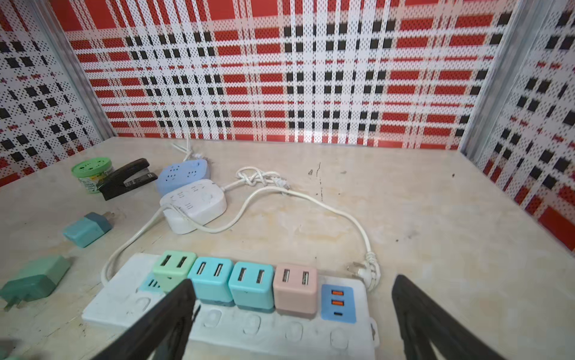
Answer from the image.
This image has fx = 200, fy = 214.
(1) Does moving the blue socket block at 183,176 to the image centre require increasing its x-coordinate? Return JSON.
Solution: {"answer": "yes"}
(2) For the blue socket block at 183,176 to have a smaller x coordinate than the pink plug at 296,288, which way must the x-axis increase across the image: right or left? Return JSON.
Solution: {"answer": "right"}
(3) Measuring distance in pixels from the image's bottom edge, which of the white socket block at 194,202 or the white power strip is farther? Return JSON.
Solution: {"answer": "the white socket block"}
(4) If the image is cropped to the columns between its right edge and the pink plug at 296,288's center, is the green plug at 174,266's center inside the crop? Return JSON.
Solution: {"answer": "no"}
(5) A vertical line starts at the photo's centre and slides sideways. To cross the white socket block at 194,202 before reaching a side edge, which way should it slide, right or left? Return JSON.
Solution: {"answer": "left"}
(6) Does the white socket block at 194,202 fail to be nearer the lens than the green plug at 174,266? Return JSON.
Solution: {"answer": "yes"}
